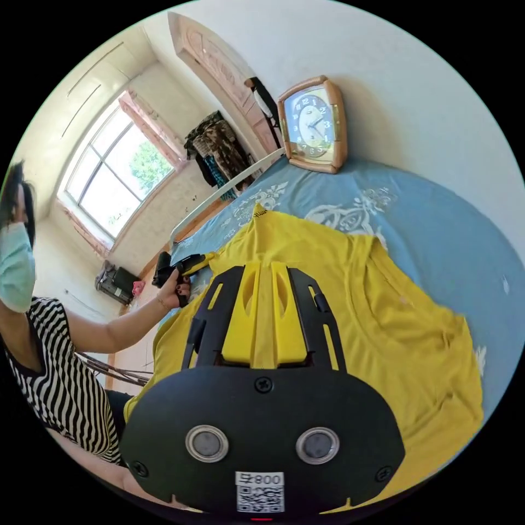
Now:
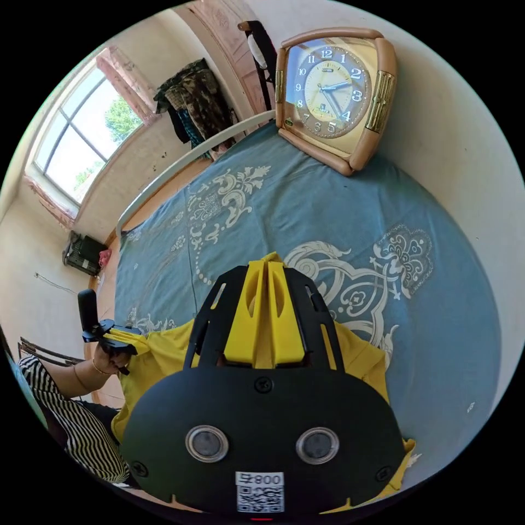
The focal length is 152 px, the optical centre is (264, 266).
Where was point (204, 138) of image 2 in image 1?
[230, 179]
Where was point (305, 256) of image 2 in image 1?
[315, 212]
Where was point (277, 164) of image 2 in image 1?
[292, 179]
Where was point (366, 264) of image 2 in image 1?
[351, 206]
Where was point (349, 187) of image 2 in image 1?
[336, 178]
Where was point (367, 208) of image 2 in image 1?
[348, 184]
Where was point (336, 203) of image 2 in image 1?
[329, 187]
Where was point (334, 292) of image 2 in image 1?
[335, 222]
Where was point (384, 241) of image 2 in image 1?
[360, 194]
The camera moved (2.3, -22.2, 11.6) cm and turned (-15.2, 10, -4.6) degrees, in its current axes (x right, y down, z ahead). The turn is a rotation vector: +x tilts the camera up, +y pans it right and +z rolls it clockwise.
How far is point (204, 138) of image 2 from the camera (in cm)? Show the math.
Match in image 1: (230, 179)
Lens distortion: too large to triangulate
Depth ≈ 119.0 cm
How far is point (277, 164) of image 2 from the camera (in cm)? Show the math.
Match in image 1: (292, 179)
Lens distortion: too large to triangulate
Depth ≈ 35.8 cm
